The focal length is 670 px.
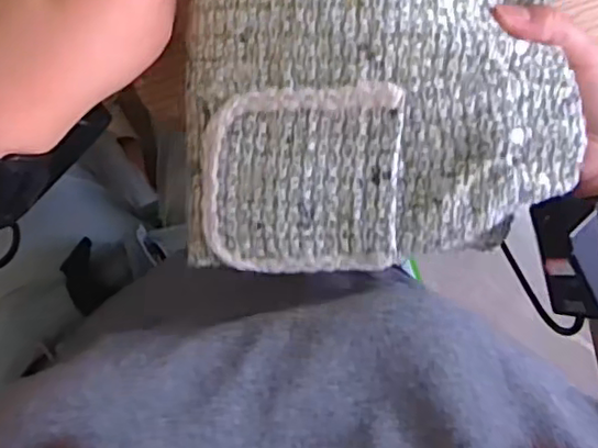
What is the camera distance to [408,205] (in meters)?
0.306

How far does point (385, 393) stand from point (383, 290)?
65 millimetres

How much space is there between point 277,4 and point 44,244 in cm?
36.9

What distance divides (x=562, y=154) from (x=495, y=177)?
0.033 meters

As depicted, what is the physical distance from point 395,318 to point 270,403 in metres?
0.064

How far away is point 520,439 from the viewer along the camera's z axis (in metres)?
0.254

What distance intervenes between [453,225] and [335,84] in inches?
3.30

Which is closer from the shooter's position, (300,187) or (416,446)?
(416,446)

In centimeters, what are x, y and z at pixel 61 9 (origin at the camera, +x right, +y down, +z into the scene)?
(-9.4, -8.6, 26.5)

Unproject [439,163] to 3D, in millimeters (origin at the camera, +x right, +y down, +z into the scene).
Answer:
(64, -28, 301)

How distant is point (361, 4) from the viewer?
0.282 metres

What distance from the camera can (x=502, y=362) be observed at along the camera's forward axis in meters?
0.284

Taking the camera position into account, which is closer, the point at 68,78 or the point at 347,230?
the point at 68,78

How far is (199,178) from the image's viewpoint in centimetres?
32.0

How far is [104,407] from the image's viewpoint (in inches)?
10.39

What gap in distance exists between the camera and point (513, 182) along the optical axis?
0.297 metres

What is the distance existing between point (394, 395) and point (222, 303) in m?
0.139

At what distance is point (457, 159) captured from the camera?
298 millimetres

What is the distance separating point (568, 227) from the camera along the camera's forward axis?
0.318m

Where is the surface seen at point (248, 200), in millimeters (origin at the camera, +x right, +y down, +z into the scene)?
(-23, -12, 312)
